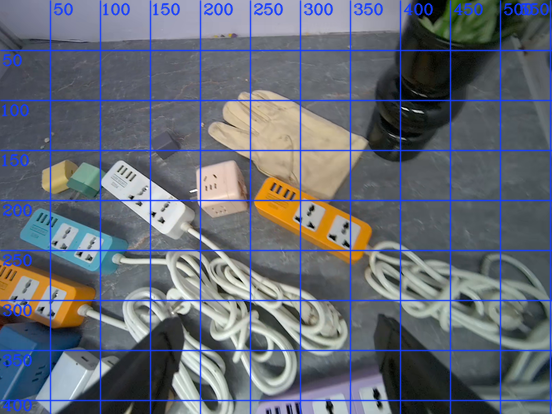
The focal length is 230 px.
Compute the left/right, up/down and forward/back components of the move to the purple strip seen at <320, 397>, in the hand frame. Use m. 0.048 metres right, 0.198 metres down and 0.074 metres forward in the hand's frame.
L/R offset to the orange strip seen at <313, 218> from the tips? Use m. Approximately 0.050 metres right.
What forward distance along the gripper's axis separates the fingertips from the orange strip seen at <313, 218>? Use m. Estimated 0.207 metres.
